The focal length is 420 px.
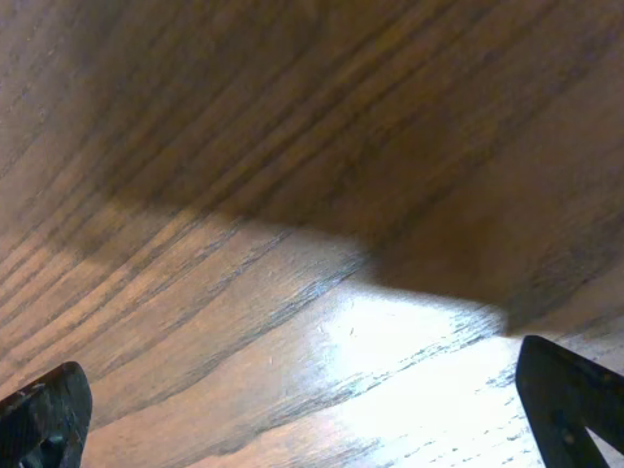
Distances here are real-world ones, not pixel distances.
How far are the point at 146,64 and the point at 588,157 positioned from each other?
10.7 cm

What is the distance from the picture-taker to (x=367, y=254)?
109 millimetres

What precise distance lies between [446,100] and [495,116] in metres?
0.01

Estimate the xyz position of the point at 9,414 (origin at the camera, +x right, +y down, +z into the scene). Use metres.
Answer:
(-0.050, 0.030, 0.067)

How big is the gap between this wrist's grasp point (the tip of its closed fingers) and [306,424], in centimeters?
4.0

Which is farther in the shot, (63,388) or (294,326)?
(294,326)

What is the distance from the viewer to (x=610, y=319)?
0.342 ft

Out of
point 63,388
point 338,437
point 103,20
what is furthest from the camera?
point 338,437

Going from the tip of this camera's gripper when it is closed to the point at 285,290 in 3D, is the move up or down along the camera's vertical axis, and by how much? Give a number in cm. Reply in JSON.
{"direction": "up", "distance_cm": 1.9}

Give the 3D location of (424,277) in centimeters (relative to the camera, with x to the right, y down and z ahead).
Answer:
(2.8, 1.1, 10.9)

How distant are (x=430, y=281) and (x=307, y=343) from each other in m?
0.04

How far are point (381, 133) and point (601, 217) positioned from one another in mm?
53

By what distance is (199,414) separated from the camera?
5.22 inches

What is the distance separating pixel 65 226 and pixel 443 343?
113 mm

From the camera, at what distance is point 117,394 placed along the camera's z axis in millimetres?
136

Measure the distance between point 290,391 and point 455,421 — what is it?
47 millimetres

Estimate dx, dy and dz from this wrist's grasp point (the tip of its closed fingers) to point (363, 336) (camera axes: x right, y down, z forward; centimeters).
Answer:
(1.9, -0.7, 2.1)

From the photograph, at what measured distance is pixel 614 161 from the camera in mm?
95

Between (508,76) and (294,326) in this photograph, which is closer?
(508,76)

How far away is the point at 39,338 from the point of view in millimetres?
135

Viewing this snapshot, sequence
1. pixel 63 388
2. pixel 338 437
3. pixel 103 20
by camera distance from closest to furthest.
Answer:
pixel 63 388 < pixel 103 20 < pixel 338 437

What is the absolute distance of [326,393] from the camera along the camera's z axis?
123mm

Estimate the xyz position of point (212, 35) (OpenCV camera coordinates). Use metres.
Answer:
(-0.024, -0.048, 0.101)

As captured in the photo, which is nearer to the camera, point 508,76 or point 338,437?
point 508,76

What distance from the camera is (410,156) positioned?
0.10 meters

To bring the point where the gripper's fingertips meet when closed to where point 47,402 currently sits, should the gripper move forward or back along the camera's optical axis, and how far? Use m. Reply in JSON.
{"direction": "back", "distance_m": 0.019}

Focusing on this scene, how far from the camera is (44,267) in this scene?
0.13 meters
